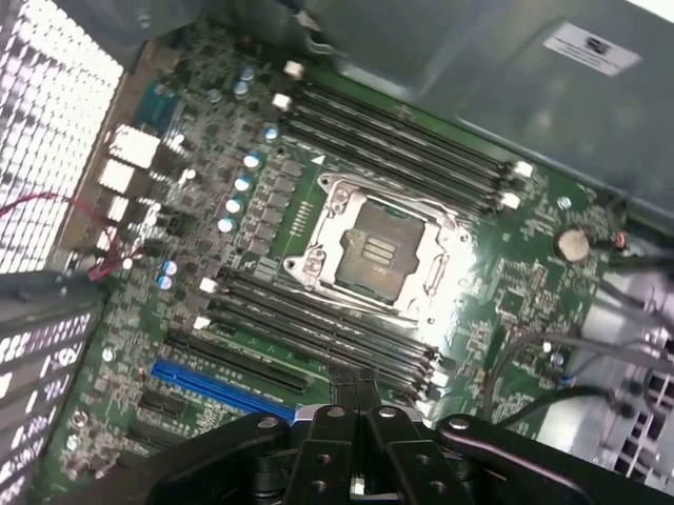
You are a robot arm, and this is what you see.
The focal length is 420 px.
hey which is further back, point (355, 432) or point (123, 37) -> point (123, 37)
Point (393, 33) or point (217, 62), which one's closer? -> point (393, 33)
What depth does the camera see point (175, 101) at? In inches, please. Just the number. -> 9.9
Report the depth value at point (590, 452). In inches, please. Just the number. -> 11.1
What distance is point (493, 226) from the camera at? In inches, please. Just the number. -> 10.4
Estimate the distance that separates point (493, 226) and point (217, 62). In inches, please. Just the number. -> 7.9
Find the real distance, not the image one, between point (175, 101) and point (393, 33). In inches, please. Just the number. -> 5.4
